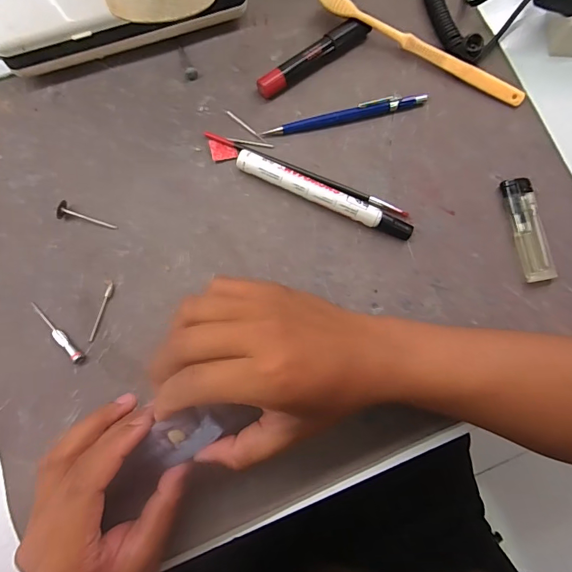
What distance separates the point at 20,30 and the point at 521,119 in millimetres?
390

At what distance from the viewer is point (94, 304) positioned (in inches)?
11.94

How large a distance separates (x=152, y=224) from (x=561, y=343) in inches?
11.60

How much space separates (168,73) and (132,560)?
348mm

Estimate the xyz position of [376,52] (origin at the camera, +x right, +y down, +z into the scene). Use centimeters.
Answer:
(7.6, -19.7, 34.4)

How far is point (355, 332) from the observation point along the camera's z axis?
0.782 ft

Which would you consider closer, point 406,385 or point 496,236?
point 406,385

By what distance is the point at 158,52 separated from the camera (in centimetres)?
34.0

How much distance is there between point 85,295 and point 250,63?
232 millimetres

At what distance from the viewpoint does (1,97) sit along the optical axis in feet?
1.087

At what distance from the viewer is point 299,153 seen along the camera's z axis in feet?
1.077

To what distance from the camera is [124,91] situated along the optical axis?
33.4cm

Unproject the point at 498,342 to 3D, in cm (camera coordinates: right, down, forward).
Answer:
(13.3, 3.5, 25.3)

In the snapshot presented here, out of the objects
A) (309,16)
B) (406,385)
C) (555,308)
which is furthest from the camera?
(309,16)

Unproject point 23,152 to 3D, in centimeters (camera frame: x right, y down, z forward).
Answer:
(-21.2, -10.8, 32.4)

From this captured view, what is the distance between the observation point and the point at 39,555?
20.2 centimetres

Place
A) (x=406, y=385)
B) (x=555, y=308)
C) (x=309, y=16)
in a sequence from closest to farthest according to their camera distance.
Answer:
(x=406, y=385) → (x=555, y=308) → (x=309, y=16)

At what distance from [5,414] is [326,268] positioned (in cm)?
25.7

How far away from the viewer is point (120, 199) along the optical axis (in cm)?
31.8

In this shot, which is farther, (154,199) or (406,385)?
(154,199)

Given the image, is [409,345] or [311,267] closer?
[409,345]

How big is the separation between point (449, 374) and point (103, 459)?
0.202 m

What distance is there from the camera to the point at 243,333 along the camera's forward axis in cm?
20.6
